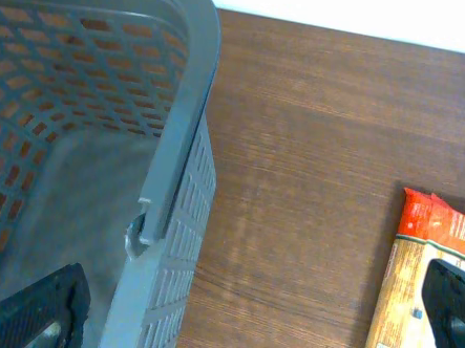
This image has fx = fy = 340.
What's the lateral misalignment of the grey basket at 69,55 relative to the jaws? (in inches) 7.0 left
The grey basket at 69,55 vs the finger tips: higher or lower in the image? higher
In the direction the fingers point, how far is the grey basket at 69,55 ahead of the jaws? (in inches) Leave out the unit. 10.1
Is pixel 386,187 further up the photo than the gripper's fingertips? yes
